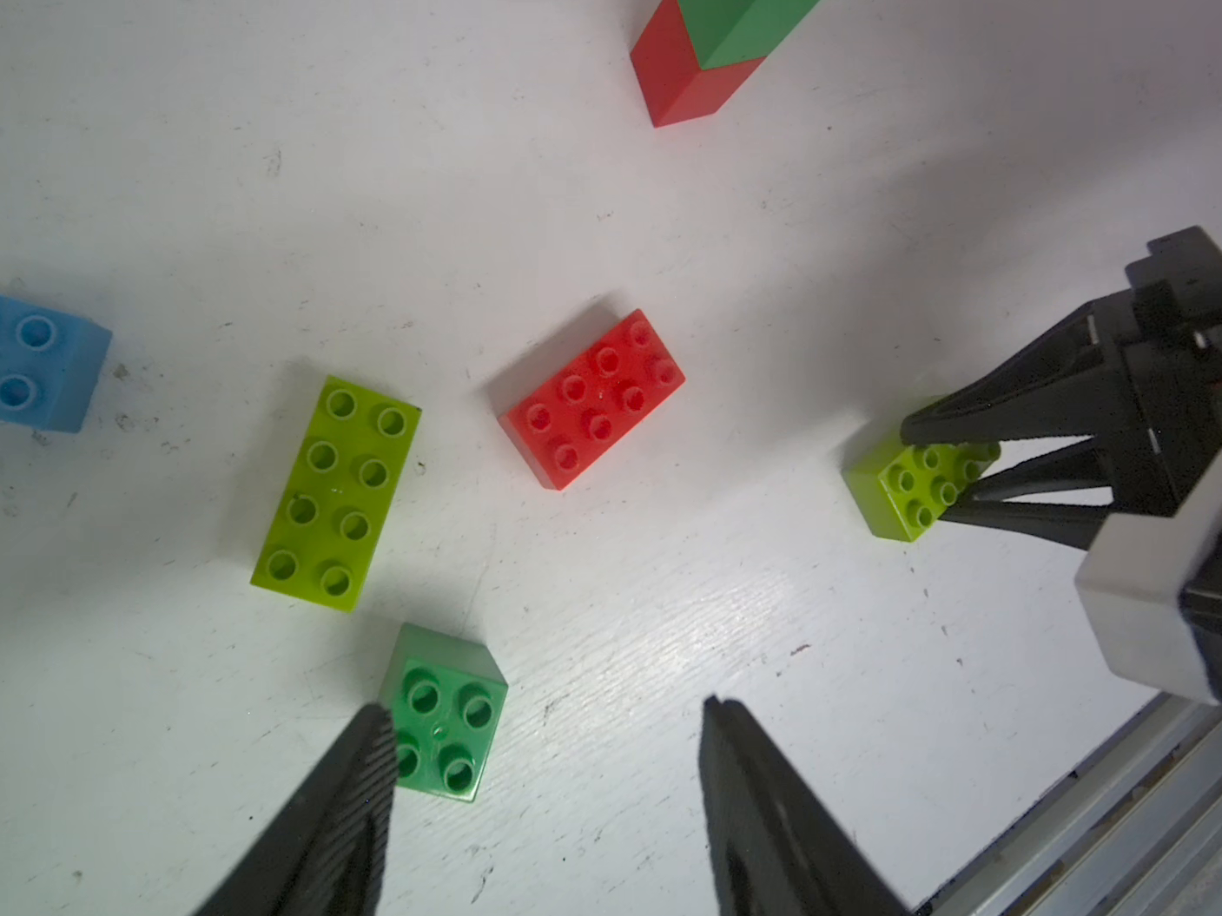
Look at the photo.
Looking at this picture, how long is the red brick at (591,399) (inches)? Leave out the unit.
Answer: 2.6
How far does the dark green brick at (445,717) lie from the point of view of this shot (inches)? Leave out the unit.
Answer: 6.5
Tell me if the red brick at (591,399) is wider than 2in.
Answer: nope
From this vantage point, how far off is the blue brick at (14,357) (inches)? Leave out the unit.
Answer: 6.4
